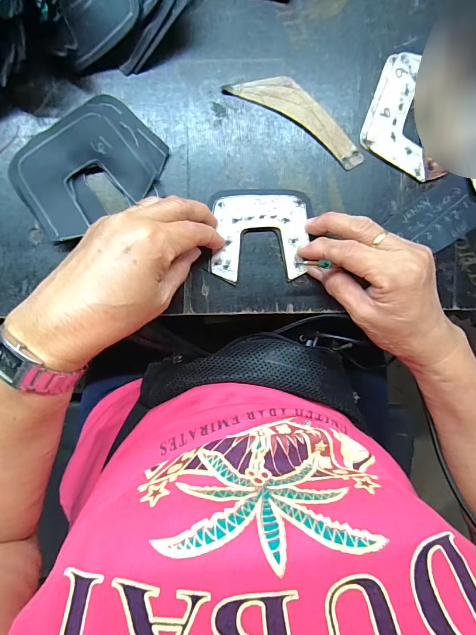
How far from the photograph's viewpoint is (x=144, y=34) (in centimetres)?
26.2

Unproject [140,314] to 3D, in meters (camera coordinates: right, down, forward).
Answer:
(-0.064, -0.002, 0.227)

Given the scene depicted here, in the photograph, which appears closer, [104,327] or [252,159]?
[104,327]

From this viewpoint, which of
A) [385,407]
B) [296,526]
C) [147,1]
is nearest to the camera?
[296,526]

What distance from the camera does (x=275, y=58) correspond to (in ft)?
0.95

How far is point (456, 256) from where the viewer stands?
12.56 inches

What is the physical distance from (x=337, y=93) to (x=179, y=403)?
302 millimetres

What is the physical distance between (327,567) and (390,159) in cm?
30.6

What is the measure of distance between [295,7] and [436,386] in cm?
33.2

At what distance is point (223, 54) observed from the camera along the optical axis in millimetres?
286

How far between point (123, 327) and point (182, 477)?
10.1 cm

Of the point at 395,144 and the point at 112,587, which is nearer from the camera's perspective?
the point at 112,587

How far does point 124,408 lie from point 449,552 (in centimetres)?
30.3

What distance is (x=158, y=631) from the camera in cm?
15.1

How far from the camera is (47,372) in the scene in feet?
0.68

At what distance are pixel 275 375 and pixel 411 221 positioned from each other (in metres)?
0.18

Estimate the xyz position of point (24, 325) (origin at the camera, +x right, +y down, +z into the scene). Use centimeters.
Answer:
(-12.8, 0.5, 20.8)

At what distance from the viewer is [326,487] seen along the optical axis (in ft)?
0.71

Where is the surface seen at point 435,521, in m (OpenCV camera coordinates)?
(0.119, 0.123, 0.210)

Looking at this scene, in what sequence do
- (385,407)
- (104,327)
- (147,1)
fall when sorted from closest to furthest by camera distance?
(104,327) < (147,1) < (385,407)

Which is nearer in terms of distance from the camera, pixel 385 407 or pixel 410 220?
pixel 410 220

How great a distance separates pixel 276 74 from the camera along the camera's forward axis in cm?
29.1

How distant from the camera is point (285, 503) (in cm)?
20.5
